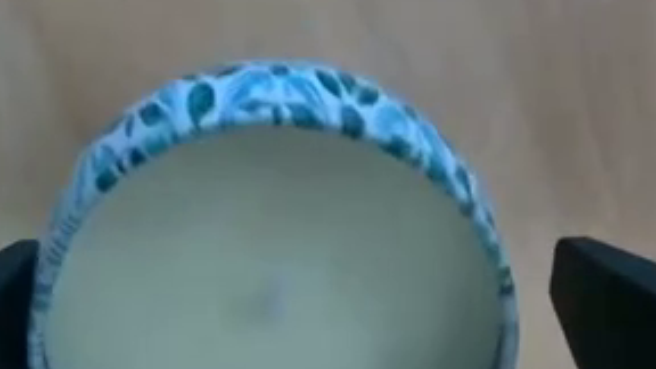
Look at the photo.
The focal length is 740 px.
The segment joining the surface at <76, 96> and the surface at <470, 358> has a length of 3 inches.
From the camera's viewpoint, the closer of the surface at <12, 272> and the surface at <538, 135> is the surface at <12, 272>.
From where the picture was taken, the surface at <178, 251> is about 4 inches away.
distance from the surface at <538, 135> to the surface at <290, 187> is roughly 2 inches
The surface at <76, 96> has a depth from the camera of 5 inches.
The surface at <253, 174> has a depth from the camera of 4 inches.
The camera sees the surface at <470, 358> at a depth of 4 inches.
Looking through the camera, the surface at <290, 187> is about 4 inches away.
